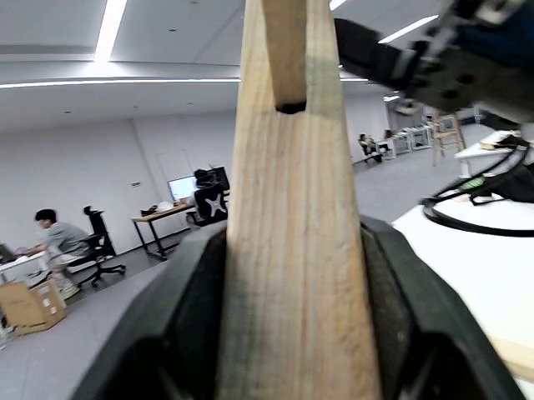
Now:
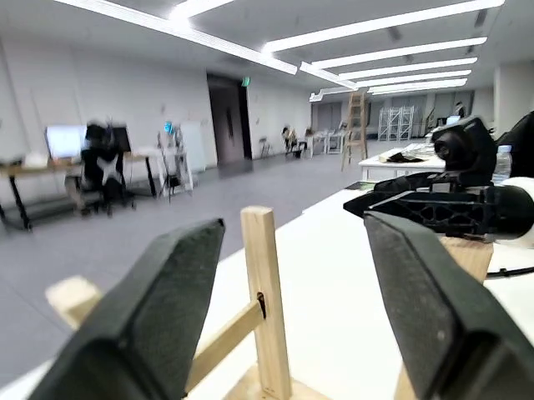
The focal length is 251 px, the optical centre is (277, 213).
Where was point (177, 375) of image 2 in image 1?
on the gripper
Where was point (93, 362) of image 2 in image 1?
on the gripper
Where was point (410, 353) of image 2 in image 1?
on the gripper
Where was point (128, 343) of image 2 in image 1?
on the gripper
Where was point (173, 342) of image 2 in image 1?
on the gripper
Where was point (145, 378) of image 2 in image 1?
on the gripper
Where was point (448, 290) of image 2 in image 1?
on the gripper
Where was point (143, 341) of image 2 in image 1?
on the gripper
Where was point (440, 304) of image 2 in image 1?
on the gripper
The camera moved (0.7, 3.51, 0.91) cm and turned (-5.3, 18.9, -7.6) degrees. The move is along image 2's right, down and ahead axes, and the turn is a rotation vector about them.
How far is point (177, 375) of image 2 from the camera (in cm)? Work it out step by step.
Same point in image 1: it moves with the camera, so can't triangulate
Depth by eye ≈ 6.4 cm
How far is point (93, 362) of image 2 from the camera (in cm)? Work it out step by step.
Same point in image 1: it moves with the camera, so can't triangulate
Depth by eye ≈ 4.6 cm
